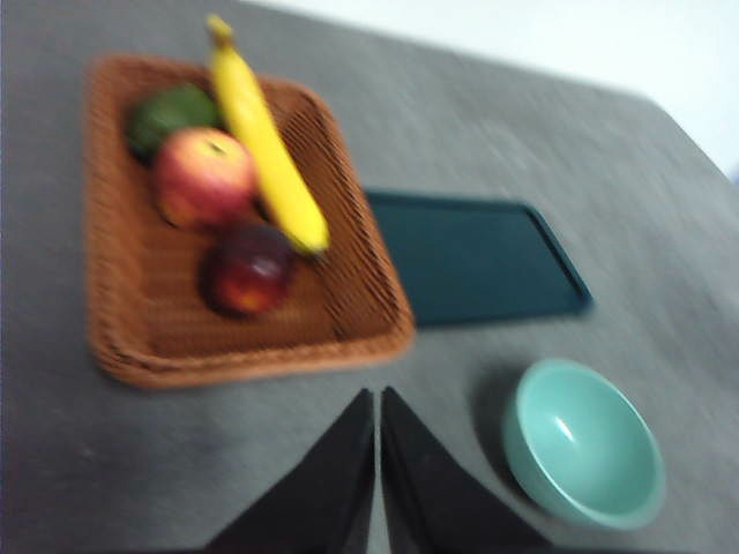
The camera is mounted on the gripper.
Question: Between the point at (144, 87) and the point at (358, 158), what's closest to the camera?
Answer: The point at (144, 87).

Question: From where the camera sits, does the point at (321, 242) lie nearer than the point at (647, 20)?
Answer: Yes.

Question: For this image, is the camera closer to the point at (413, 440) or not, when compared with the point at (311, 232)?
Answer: Yes.

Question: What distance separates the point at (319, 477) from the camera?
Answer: 0.083 meters.

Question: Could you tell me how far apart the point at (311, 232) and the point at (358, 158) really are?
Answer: 0.189 meters.

